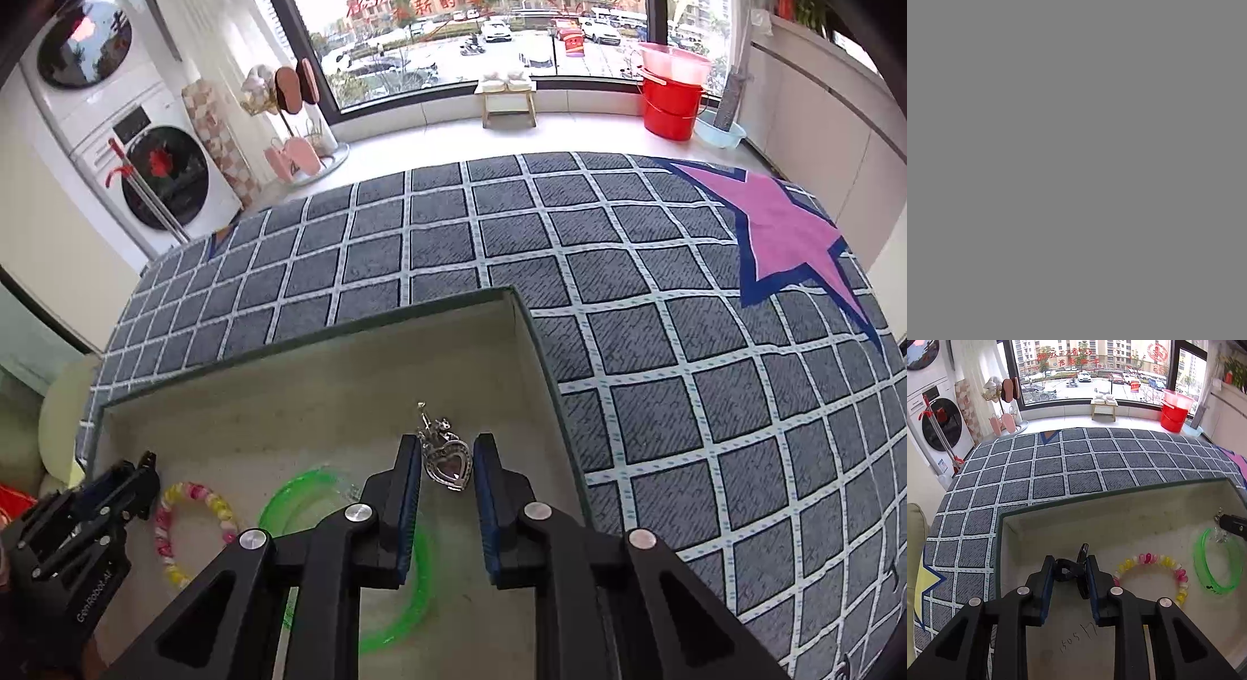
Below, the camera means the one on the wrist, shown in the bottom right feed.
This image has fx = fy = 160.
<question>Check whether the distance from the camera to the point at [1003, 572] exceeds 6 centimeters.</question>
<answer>yes</answer>
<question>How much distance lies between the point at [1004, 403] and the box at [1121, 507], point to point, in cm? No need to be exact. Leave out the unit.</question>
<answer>171</answer>
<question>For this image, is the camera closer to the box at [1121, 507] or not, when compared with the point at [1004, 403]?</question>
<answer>yes</answer>
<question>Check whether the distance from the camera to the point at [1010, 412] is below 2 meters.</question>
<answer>yes</answer>
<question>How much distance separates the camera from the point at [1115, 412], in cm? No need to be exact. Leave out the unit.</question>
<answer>155</answer>
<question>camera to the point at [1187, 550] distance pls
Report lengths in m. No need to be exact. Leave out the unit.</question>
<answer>0.13</answer>
